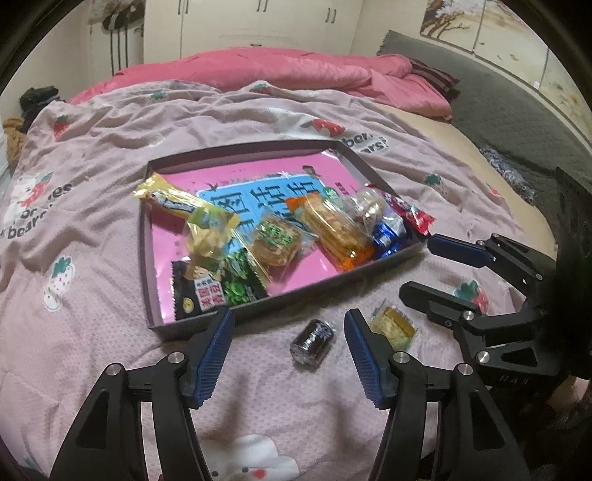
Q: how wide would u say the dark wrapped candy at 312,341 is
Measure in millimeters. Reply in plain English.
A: Measured across, the dark wrapped candy at 312,341 comes to 26 millimeters.
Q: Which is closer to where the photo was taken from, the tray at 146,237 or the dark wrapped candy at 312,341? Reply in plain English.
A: Between the tray at 146,237 and the dark wrapped candy at 312,341, the one closer to the camera is the dark wrapped candy.
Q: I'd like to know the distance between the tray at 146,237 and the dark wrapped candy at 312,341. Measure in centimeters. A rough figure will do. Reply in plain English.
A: The tray at 146,237 and the dark wrapped candy at 312,341 are 18 centimeters apart.
